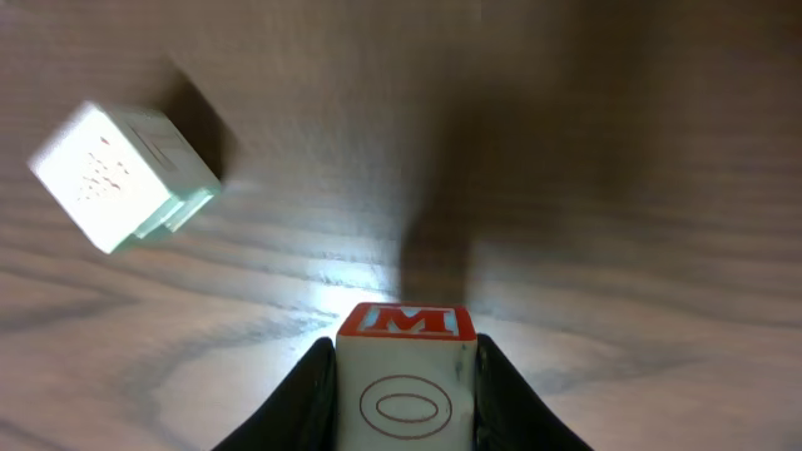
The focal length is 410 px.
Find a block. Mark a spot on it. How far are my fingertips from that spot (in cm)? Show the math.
Where the fingertips would meet: pixel (396, 372), depth ≈ 9.5 cm
Block: pixel (405, 345), depth ≈ 8.3 cm
Ahead = object depth - fingertip depth = 8.3 - 9.5 = -1.2 cm
Right of the fingertips ≈ 0.2 cm
Down from the fingertips ≈ -1.0 cm
Straight-line distance = √(ahead² + right² + down²) = √((-1.2)² + 0.2² + (-1.0)²) = 1.6 cm
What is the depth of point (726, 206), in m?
0.122
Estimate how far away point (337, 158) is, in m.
0.135
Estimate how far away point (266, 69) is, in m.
0.133
